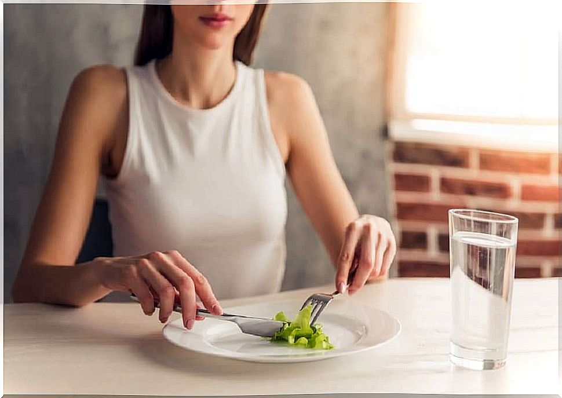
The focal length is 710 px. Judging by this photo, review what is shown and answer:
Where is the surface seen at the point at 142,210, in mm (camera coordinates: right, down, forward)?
(-173, 14, 888)

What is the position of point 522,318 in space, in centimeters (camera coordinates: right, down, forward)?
(21, 11, 62)

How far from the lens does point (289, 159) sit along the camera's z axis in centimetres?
99

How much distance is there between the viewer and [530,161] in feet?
4.28

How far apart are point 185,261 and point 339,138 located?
721 mm

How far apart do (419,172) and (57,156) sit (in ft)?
2.40

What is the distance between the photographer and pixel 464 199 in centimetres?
134

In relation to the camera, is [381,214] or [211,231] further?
[381,214]

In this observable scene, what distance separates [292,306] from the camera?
63 centimetres

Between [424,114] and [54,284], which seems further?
[424,114]

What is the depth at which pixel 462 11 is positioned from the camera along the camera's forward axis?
1.31 m

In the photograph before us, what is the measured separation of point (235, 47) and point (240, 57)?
0.02 m

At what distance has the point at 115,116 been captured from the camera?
0.89 m

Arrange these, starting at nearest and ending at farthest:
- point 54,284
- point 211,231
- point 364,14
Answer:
1. point 54,284
2. point 211,231
3. point 364,14

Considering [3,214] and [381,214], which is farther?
[381,214]

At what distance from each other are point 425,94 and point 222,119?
52 centimetres

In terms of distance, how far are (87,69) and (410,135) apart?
0.63m

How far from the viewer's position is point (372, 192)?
1.26 meters

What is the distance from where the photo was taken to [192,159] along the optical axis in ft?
2.97

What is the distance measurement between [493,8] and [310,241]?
0.55m

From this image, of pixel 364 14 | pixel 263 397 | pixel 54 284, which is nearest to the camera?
pixel 263 397

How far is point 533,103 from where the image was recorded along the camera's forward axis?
52.4 inches

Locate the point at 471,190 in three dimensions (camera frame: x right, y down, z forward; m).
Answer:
(0.36, -0.02, 1.33)
